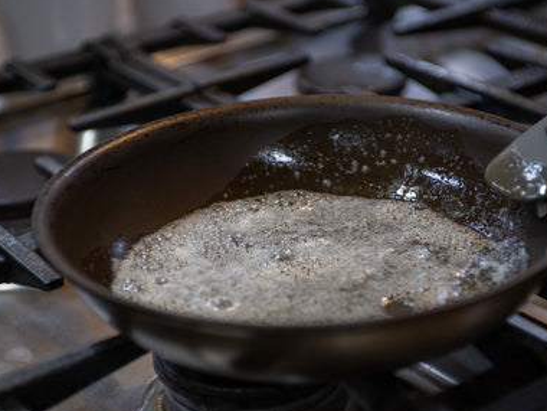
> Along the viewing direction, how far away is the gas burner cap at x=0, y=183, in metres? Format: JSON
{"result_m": 0.747}
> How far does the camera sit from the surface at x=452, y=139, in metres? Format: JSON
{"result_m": 0.643}
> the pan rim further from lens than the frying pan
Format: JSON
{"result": false}
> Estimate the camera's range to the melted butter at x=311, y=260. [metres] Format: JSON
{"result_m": 0.604}
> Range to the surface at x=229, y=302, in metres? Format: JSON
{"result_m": 0.567}
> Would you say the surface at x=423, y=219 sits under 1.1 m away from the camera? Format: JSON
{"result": true}
